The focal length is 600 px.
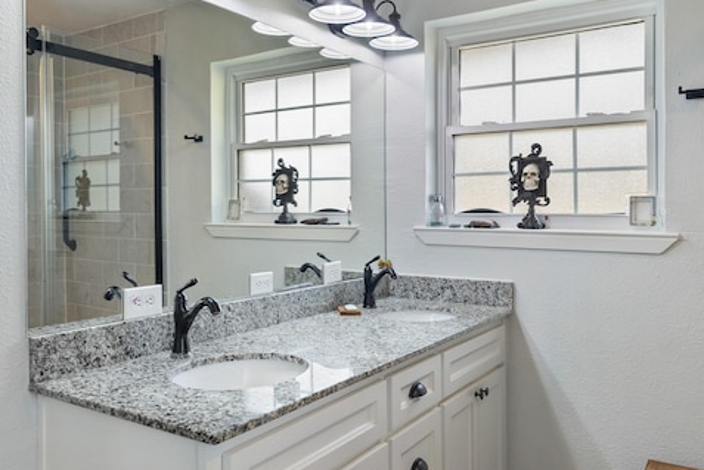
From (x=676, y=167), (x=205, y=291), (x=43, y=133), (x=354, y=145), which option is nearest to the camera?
(x=43, y=133)

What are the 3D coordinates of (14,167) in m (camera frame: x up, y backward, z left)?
(0.15, -1.28, 0.75)

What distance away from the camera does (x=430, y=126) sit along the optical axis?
2686mm

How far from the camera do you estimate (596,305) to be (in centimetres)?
234

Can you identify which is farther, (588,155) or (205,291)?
(588,155)

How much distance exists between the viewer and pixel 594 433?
7.82 feet

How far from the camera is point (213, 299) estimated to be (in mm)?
1731

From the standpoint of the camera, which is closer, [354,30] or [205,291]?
[205,291]

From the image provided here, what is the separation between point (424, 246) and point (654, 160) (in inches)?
37.1

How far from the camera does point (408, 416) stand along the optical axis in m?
1.76

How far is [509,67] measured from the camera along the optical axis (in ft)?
8.56

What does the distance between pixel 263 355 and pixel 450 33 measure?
1.75m

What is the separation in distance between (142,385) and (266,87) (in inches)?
49.4

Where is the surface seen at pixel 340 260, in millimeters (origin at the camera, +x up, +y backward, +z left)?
(-108, -2546, 52)

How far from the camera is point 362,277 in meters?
2.63

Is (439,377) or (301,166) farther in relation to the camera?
(301,166)

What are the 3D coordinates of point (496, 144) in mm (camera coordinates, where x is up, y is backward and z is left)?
(395, -2642, -623)

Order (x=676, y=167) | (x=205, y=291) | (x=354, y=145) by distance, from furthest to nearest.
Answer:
1. (x=354, y=145)
2. (x=676, y=167)
3. (x=205, y=291)

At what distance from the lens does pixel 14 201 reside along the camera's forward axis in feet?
4.21

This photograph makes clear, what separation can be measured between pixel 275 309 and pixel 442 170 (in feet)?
3.55

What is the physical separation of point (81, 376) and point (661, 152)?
2081mm

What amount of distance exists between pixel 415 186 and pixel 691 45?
3.71 feet

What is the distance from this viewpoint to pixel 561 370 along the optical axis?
7.94 feet
